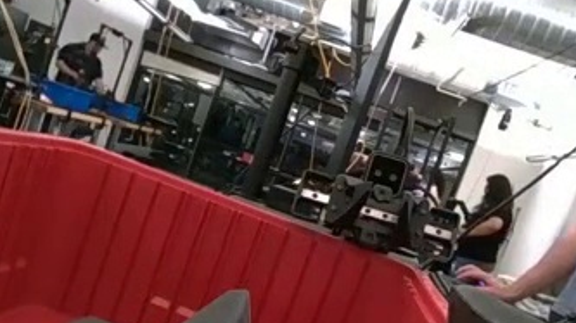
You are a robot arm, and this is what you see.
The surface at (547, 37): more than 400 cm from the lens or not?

yes

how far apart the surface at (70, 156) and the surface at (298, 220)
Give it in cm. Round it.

about 27 cm

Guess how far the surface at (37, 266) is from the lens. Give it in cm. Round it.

about 62 cm

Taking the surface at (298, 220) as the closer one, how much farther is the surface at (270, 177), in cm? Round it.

about 72 cm

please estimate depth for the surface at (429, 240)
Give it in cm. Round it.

about 61 cm

